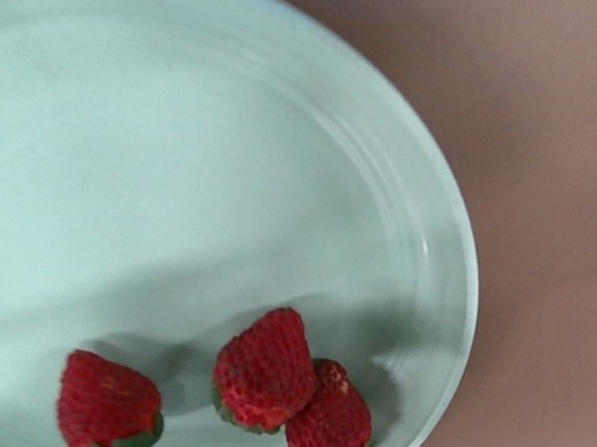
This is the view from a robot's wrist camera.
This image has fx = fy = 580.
the point at (65, 83) distance from viewpoint - 16 centimeters
the pale mint-green plate @ (94, 125) distance to camera - 16 centimeters
the point at (49, 224) depth (from camera) - 17 centimeters
